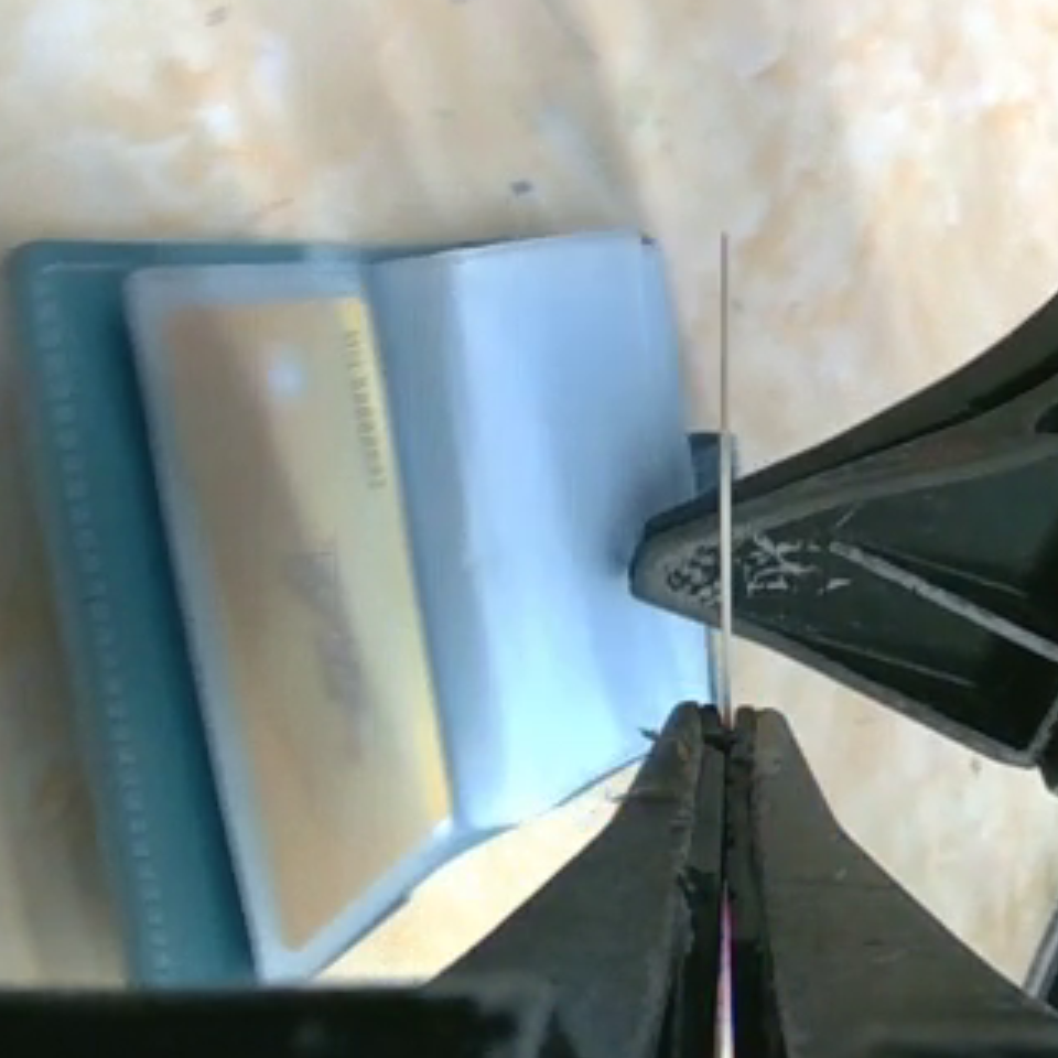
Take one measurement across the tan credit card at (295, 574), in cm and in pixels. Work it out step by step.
Physical size ≈ 8.5 cm
Edges: (251, 304), (350, 905)
Size in the image = sqrt((350 - 251)^2 + (905 - 304)^2) = 609 px
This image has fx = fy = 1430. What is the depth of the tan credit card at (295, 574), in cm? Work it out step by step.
Depth = focal length * physical size / size in the image = 1430 * 8.5 / 609 = 20.0 cm
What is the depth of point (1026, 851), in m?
0.481
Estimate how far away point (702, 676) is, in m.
0.292
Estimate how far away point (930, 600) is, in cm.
25.4
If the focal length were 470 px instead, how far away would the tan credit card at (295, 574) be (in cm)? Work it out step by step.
Depth = focal length * physical size / size in the image = 470 * 8.5 / 609 = 6.6 cm
